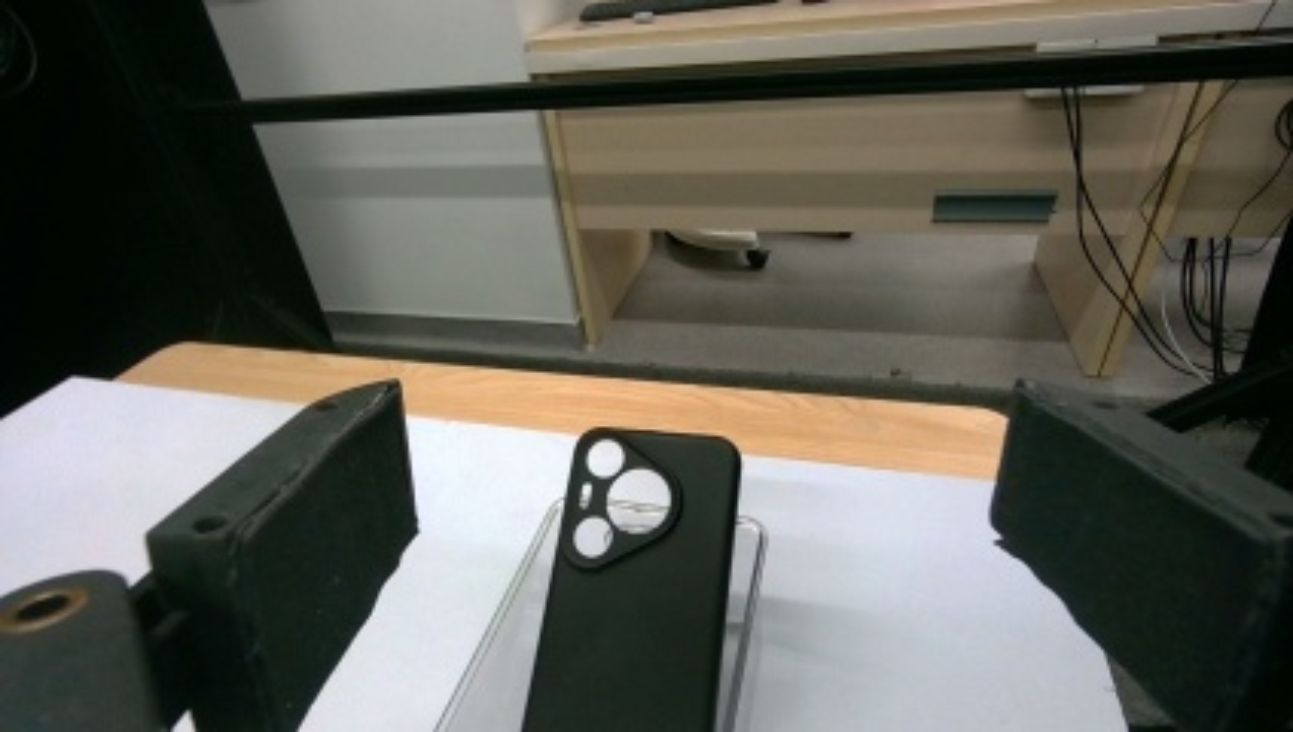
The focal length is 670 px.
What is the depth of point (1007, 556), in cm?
34.2
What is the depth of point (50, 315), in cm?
137.6
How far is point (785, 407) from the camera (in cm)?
49.4
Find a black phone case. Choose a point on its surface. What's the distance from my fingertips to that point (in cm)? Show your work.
Where the fingertips would meet: at (697, 404), depth ≈ 11.2 cm
Black phone case: at (629, 638), depth ≈ 26.8 cm
Ahead = object depth − fingertip depth = 26.8 − 11.2 = 15.6 cm
Right of the fingertips ≈ -1.5 cm
Down from the fingertips ≈ 10.5 cm
Total distance = √(ahead² + right² + down²) = √(15.6² + (-1.5)² + 10.5²) = 18.9 cm
